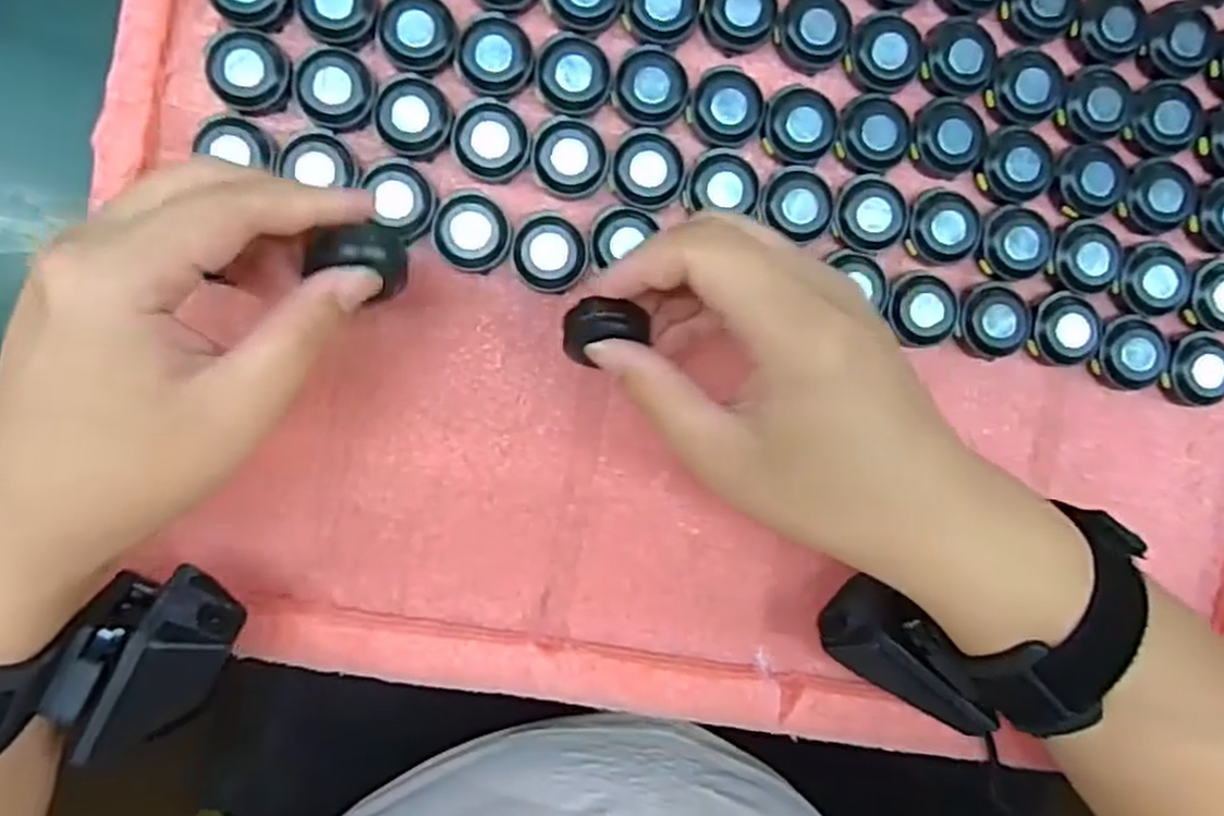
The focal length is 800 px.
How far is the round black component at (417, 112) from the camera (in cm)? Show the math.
Edge pixels: (412, 77), (412, 157)
Real size ≈ 3.1 cm
Size in pixels = 157 - 77 = 80 px
Depth = focal length × real size / size in pixels = 800 × 3.1 / 80 = 31.0 cm
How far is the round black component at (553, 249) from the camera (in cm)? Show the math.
Edge pixels: (549, 214), (549, 292)
Real size ≈ 3.0 cm
Size in pixels = 292 - 214 = 78 px
Depth = focal length × real size / size in pixels = 800 × 3.0 / 78 = 30.8 cm
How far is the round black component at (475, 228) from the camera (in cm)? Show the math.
Edge pixels: (471, 193), (471, 272)
Real size ≈ 3.0 cm
Size in pixels = 272 - 193 = 79 px
Depth = focal length × real size / size in pixels = 800 × 3.0 / 79 = 30.4 cm
